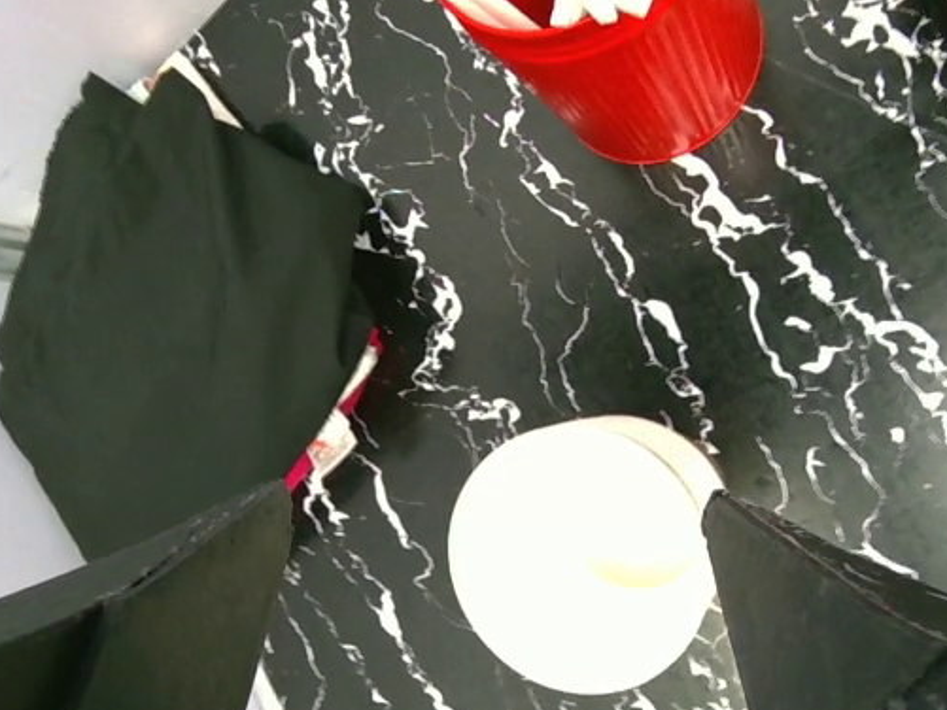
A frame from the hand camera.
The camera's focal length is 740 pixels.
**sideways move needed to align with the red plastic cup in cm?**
right: 5.8 centimetres

